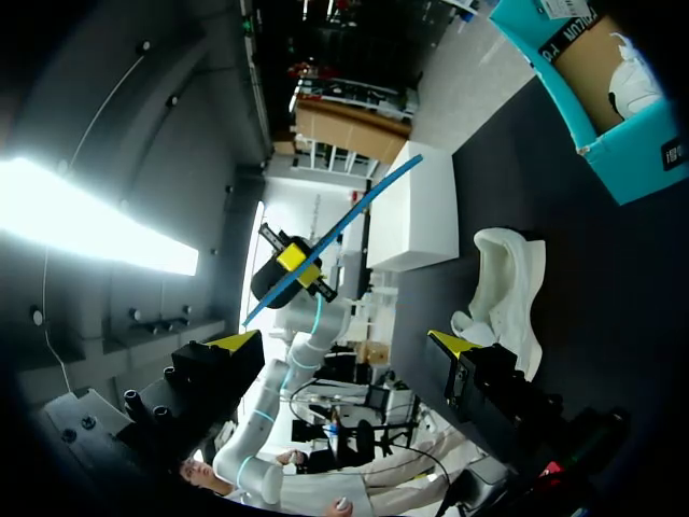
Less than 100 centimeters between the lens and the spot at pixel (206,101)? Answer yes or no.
No
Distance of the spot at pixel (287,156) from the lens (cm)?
505.3 centimeters
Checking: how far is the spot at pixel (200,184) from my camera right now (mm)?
3397 millimeters
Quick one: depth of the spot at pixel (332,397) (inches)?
78.6 inches
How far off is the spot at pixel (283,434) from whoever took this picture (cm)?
390.2 centimeters
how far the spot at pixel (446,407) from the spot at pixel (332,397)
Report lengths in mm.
1963 millimeters
